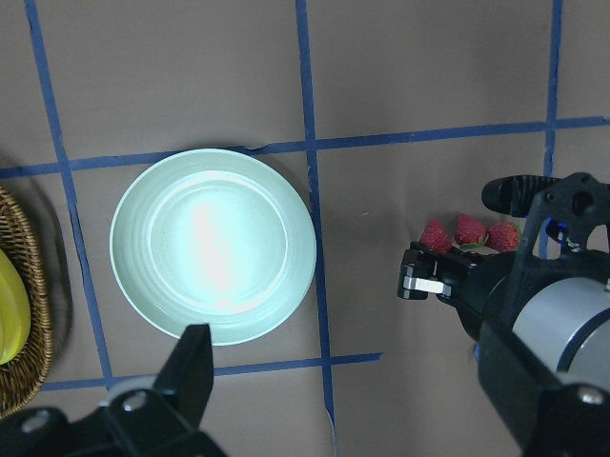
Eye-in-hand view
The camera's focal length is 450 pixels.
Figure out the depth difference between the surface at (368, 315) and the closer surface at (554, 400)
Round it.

15 inches.

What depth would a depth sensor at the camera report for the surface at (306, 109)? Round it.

17 inches.

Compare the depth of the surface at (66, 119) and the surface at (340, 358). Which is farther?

The surface at (340, 358).

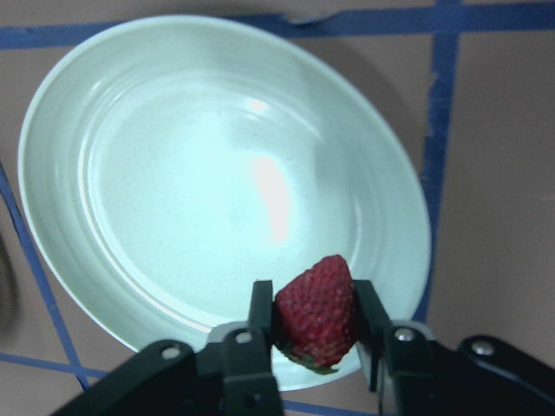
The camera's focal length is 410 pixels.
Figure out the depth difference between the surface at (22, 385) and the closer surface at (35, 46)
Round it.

6 inches.

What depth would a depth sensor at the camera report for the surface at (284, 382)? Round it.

9 inches.

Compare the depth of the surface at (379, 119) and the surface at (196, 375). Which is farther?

The surface at (379, 119).

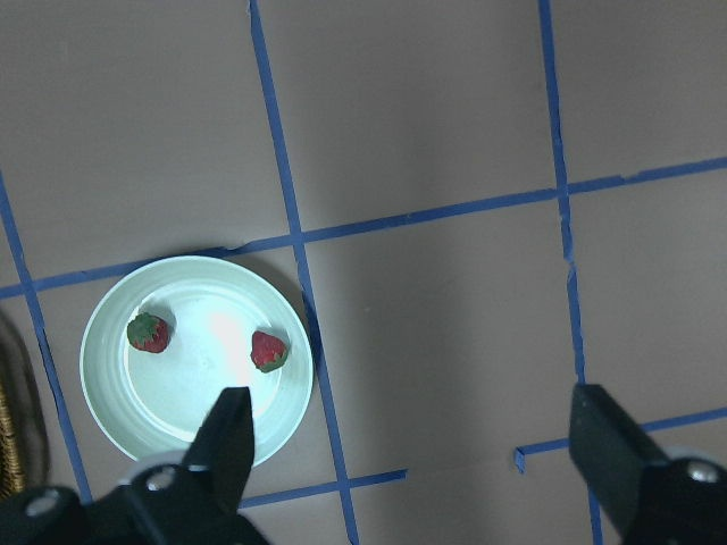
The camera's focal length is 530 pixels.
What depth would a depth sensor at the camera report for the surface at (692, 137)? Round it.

18 inches.

